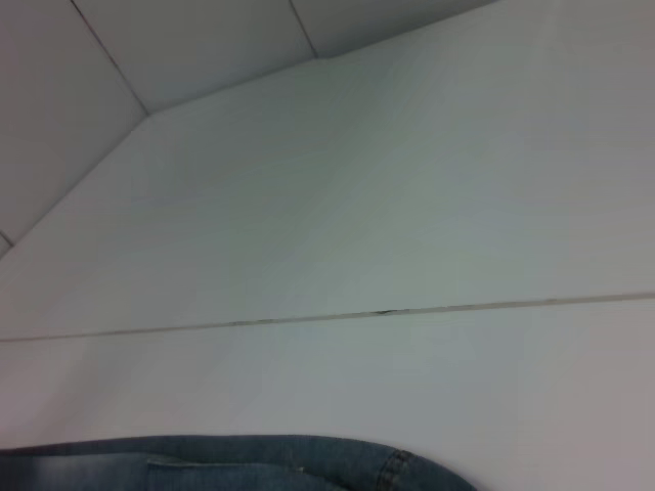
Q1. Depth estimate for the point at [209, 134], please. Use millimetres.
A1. About 957 mm.

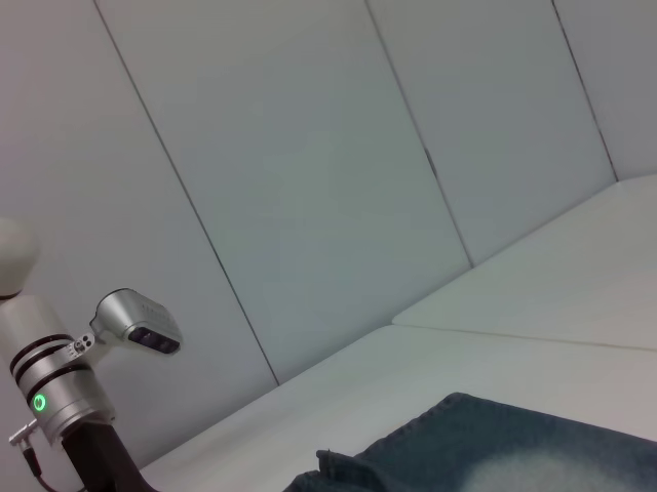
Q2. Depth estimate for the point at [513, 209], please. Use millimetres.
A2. About 1099 mm.

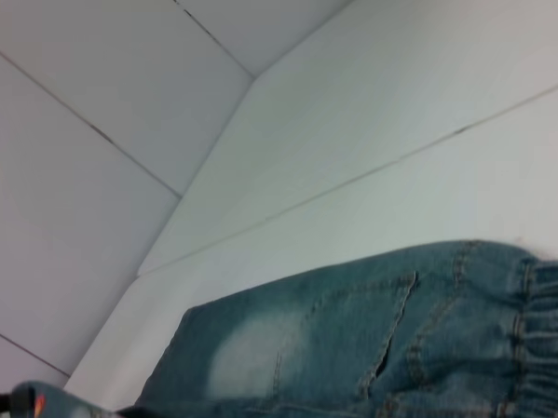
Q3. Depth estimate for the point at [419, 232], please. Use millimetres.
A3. About 452 mm.

